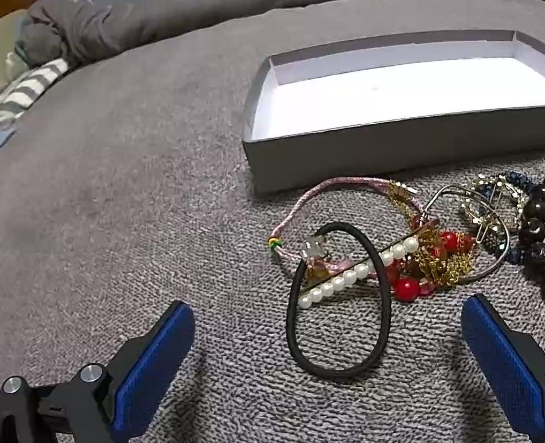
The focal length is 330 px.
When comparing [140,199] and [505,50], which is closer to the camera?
[140,199]

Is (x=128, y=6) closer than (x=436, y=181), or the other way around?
(x=436, y=181)

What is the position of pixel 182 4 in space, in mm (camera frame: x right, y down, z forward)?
(-260, -556, 707)

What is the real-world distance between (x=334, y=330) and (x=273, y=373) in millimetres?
30

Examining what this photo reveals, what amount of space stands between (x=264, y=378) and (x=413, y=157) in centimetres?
13.9

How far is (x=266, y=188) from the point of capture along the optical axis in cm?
19.5

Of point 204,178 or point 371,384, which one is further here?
point 204,178

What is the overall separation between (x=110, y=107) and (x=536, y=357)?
534 mm

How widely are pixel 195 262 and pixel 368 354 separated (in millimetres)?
103

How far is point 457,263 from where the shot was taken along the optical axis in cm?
13.1

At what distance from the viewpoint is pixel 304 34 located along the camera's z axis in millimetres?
476

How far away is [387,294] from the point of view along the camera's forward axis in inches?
4.57

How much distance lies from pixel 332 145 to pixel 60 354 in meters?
0.192

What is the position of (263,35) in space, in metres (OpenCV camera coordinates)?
(-0.028, -0.328, 0.521)

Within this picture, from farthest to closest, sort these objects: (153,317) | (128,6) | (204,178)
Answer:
(128,6) > (204,178) > (153,317)

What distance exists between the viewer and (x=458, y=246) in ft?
0.441

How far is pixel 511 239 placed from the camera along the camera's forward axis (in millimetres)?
131

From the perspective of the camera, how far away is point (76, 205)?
0.258 metres

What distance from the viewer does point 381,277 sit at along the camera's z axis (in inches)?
4.65

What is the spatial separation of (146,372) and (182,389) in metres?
0.050

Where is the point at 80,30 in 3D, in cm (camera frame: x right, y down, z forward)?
(-62.2, -56.2, 76.3)

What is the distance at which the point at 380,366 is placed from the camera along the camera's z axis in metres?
0.112

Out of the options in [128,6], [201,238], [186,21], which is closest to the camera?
[201,238]
